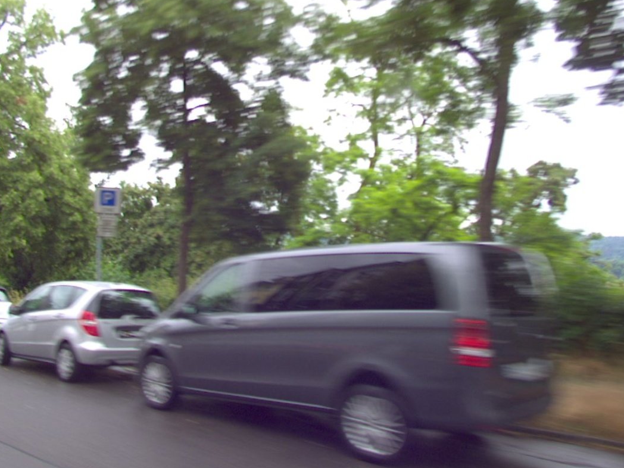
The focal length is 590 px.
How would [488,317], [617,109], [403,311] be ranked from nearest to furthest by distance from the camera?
[488,317]
[403,311]
[617,109]

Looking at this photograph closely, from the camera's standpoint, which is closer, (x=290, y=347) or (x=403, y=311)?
(x=403, y=311)

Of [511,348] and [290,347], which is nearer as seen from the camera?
[511,348]

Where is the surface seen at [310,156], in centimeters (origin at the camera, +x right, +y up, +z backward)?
(-4, 129, -1039)

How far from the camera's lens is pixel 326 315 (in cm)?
545

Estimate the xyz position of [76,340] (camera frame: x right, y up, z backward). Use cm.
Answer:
(-358, -158, -869)

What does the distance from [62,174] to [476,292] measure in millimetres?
20353

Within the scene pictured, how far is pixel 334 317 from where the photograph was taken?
537 cm

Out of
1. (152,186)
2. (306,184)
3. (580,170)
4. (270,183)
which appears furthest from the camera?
(152,186)

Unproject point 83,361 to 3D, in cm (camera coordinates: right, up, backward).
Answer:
(-346, -186, -864)

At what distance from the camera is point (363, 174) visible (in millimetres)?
20351

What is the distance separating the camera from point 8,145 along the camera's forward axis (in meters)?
23.1

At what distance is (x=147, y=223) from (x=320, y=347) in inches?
723

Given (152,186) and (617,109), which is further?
(152,186)

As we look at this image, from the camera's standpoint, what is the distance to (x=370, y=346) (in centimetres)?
510

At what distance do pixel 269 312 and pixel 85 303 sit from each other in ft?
14.2

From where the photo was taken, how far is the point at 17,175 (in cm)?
2073

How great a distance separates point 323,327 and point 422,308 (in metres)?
0.93

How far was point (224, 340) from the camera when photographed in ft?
20.9

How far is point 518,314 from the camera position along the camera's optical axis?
16.0 ft

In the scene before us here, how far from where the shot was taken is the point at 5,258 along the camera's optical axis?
108 ft

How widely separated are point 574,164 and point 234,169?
13367mm

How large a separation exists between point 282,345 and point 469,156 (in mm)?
23931
